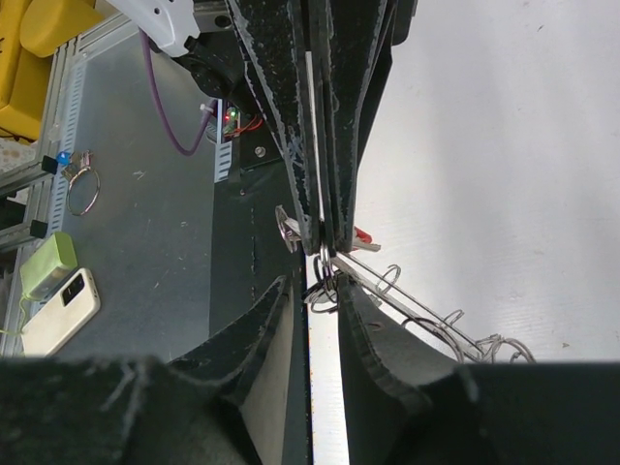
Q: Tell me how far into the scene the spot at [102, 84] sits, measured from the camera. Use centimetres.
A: About 77.9 cm.
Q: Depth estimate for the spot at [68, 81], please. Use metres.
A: About 0.843 m.
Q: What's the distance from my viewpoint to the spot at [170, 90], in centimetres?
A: About 67.1 cm.
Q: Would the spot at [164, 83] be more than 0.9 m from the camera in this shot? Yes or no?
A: No.
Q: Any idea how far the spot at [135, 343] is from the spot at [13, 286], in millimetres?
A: About 344 mm.
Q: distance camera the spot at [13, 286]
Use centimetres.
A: About 73.9 cm.
